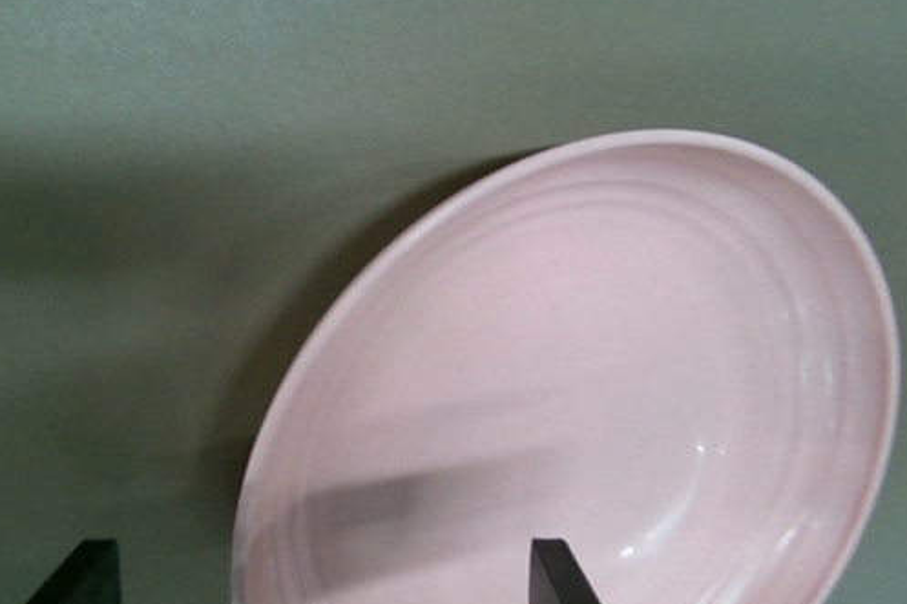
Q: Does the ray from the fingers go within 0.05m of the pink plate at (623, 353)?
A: no
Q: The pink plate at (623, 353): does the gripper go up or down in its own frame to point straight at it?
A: Up.
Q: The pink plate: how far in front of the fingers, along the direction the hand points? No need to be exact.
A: About 0.04m.
